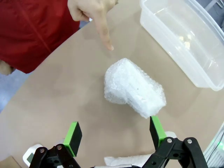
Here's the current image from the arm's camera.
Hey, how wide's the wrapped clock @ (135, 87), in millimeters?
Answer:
around 86 millimeters
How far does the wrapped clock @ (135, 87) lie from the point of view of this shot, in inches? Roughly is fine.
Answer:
around 10 inches
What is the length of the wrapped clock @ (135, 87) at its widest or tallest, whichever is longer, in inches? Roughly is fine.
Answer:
around 6 inches
